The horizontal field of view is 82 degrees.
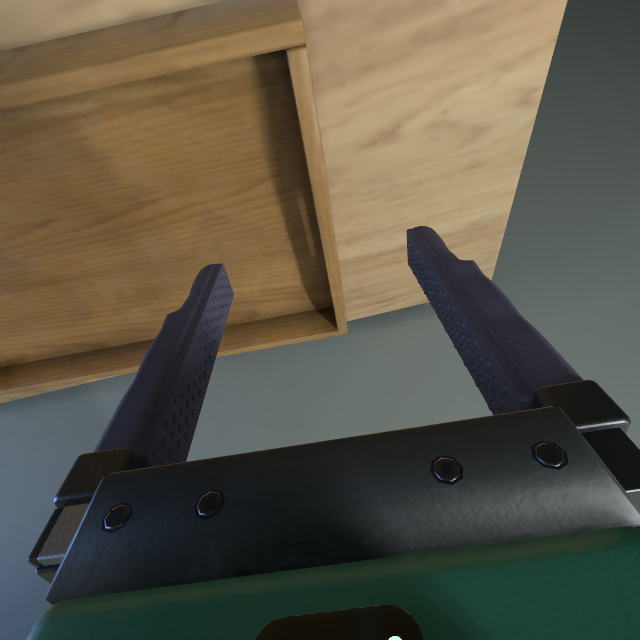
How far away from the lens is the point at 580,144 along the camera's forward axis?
1.903 ft

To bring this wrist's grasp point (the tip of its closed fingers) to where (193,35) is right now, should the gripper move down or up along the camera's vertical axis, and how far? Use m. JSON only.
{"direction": "up", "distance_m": 0.112}

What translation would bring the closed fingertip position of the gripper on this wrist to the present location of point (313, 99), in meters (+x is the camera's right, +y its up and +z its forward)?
(-0.002, 0.092, 0.031)

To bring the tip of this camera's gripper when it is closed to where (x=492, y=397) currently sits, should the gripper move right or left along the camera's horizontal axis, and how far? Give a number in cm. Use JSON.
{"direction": "right", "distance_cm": 4.4}

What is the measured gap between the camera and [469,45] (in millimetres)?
231

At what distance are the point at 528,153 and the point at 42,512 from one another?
0.89 meters

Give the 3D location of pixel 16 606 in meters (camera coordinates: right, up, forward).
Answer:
(-0.362, -0.341, 0.440)

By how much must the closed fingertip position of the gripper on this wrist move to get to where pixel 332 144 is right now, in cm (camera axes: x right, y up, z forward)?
(1.1, 10.5, 11.0)

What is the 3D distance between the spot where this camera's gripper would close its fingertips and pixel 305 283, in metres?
0.23

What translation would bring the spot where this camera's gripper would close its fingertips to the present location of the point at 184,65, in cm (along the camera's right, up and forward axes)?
(-6.5, 9.9, 1.5)

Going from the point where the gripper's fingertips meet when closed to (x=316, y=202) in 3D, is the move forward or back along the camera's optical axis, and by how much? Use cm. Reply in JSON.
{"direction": "forward", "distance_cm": 7.6}

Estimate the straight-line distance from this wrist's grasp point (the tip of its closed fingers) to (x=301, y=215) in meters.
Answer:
0.17

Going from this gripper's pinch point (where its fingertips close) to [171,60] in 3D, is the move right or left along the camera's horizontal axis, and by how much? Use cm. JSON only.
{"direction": "left", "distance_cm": 7.0}

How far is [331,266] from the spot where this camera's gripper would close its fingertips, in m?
0.13

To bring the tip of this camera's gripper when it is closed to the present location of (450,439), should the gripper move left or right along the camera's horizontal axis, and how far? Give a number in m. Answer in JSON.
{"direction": "right", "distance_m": 0.023}

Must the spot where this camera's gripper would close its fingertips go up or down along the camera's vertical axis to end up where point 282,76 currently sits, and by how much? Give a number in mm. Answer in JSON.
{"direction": "up", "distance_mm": 122}

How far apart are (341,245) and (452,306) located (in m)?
0.27

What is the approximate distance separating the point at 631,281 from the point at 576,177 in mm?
191

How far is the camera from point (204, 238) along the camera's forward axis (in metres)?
0.33

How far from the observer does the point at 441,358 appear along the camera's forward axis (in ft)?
1.52
